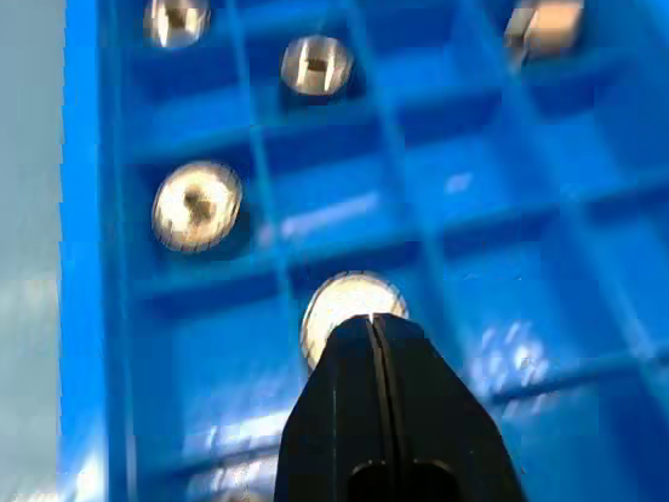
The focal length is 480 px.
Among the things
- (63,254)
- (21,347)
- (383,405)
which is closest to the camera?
(383,405)

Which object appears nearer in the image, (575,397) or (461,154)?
(575,397)

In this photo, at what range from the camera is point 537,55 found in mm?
209

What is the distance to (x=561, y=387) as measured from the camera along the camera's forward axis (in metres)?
0.160

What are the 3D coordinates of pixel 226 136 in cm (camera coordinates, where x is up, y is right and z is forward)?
(4.3, -4.0, 17.9)

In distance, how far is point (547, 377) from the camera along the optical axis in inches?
5.94

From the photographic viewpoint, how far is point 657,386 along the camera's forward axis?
14.1 cm

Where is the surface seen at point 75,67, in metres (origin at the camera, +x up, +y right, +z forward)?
(0.065, -0.091, 0.167)

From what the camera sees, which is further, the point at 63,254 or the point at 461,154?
the point at 461,154

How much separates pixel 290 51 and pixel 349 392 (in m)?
0.167

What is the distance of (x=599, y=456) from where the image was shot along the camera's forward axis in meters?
0.156

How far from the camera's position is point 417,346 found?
82 mm

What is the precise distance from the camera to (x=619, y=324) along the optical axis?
15.1cm

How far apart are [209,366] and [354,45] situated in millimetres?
143

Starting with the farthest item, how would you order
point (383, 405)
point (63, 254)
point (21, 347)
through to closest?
point (21, 347), point (63, 254), point (383, 405)

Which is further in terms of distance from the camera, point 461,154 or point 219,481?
point 461,154

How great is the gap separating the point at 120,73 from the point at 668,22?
0.669 ft

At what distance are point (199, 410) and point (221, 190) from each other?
7.7 centimetres

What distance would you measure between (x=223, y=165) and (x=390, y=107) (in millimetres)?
68

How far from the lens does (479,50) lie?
20.3cm

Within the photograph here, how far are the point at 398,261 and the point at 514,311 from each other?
48 mm

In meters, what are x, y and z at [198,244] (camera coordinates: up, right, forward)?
(0.002, -0.048, 0.168)

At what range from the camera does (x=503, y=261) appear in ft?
0.604
